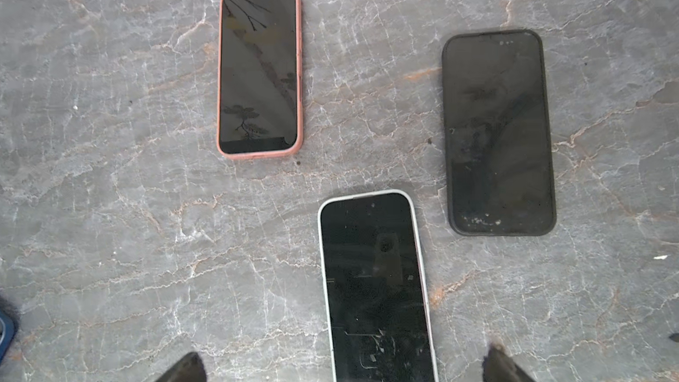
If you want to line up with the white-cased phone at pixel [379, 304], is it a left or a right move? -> right
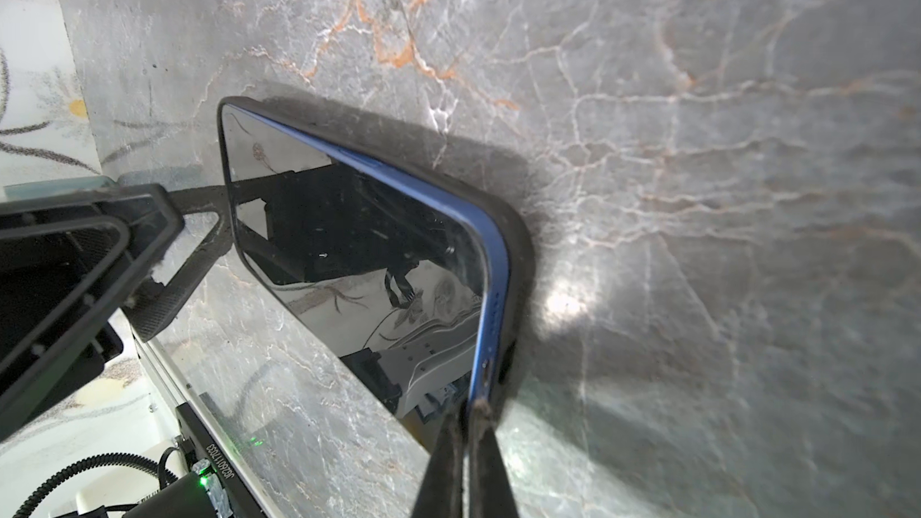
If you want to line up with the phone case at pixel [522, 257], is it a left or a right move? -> right
